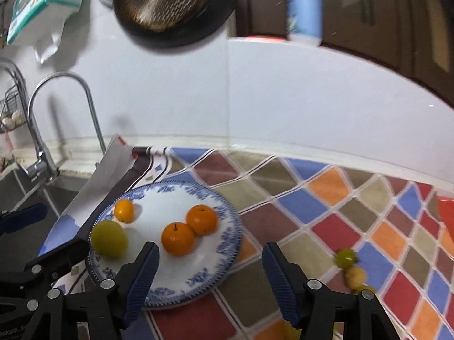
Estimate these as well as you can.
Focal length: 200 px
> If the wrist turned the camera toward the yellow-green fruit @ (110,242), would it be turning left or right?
Left
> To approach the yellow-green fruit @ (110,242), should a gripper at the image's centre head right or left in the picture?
Left
